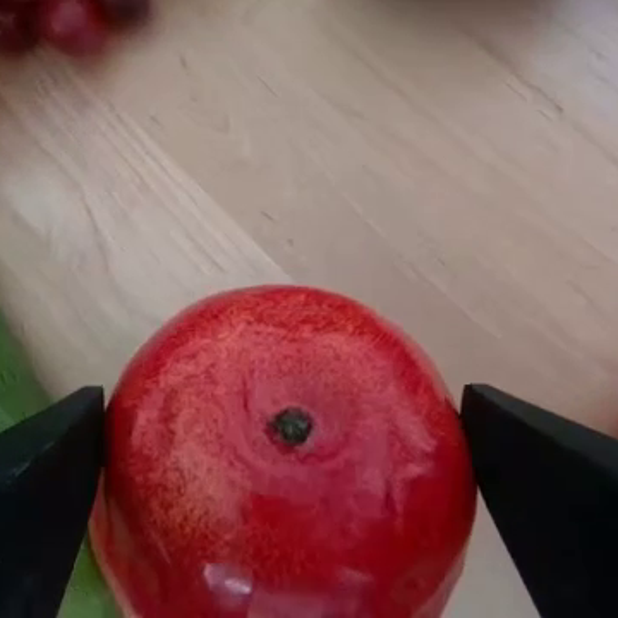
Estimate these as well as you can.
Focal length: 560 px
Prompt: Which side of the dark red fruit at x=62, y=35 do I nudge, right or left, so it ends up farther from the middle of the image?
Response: right

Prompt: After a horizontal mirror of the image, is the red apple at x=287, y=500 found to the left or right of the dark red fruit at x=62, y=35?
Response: left

